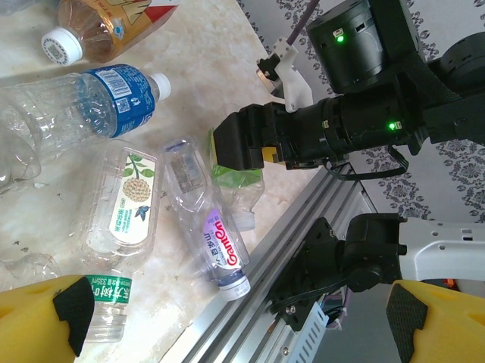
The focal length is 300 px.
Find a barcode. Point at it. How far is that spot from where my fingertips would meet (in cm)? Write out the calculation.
Where the fingertips would meet: pixel (240, 292), depth ≈ 9.4 cm
Barcode: pixel (118, 87), depth ≈ 26.7 cm
Forward = object depth - fingertip depth = 26.7 - 9.4 = 17.3 cm
Right of the fingertips ≈ -10.8 cm
Down from the fingertips ≈ -12.1 cm
Straight-line distance = √(forward² + right² + down²) = √(17.3² + (-10.8)² + (-12.1)²) = 23.7 cm
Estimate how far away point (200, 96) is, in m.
0.427
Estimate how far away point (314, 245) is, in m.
0.467
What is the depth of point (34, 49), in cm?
28.9
